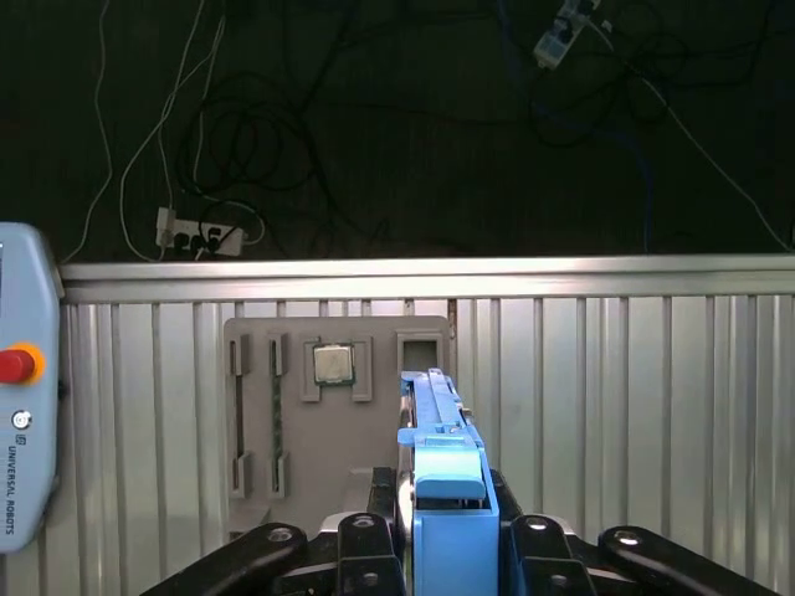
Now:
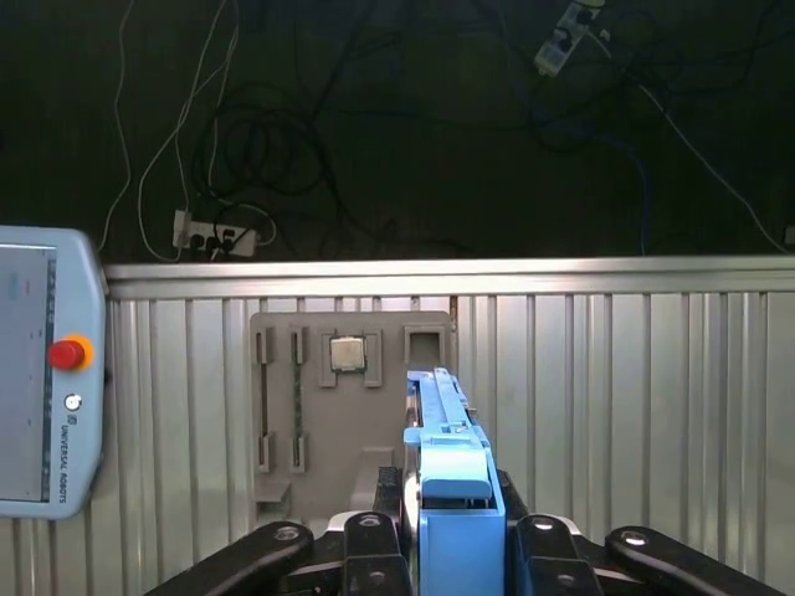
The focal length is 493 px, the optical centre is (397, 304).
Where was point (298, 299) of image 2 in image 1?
[278, 303]
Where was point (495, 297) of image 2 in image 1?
[498, 300]
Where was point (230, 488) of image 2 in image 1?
[202, 516]
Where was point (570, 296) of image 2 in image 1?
[582, 299]
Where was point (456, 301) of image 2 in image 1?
[455, 304]
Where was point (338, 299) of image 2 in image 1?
[323, 303]
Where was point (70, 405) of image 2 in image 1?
[18, 423]
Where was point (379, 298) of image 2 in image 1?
[369, 301]
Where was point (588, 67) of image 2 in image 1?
[589, 59]
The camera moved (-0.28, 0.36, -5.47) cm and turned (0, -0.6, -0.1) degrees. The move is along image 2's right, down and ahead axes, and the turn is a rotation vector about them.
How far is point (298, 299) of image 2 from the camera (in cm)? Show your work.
Match in image 1: (278, 303)
Lens distortion: small
Corrected for the turn = (278, 303) rotated by (0, 0.6, 0.1) degrees = (283, 303)
Disparity in x = 283 - 298 = -15 px
Pixels from centre = 283 - 397 = -114 px
Depth = (focal length × move right - pixels from centre × move ahead) / disparity = (493 × (-0.28) - (-114) × (-5.47)) / (-15) = (-138.04 - 623.58) / (-15) = -761.62 / (-15) = 50.8 cm
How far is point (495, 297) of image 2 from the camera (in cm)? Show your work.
Match in image 1: (498, 300)
Lens distortion: small
Corrected for the turn = (498, 300) rotated by (0, 0.6, 0.1) degrees = (503, 300)
Disparity in x = 503 - 495 = 8 px, too small to triangulate
Depth by eye ≈ 51.2 cm
